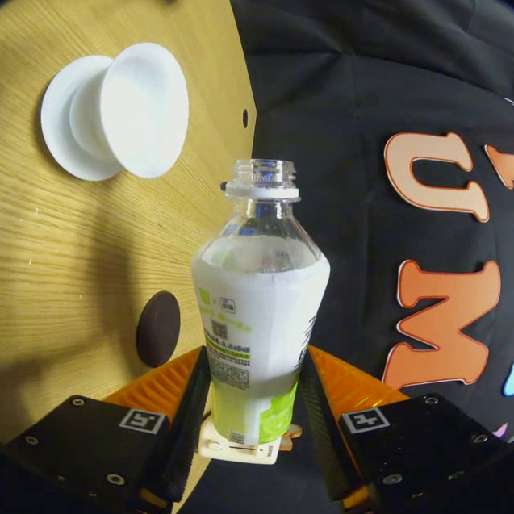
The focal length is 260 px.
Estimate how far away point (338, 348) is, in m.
0.43
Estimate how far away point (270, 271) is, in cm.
8.1
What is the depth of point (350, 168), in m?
0.52
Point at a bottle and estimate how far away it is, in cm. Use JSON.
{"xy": [262, 264], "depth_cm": 8.2}
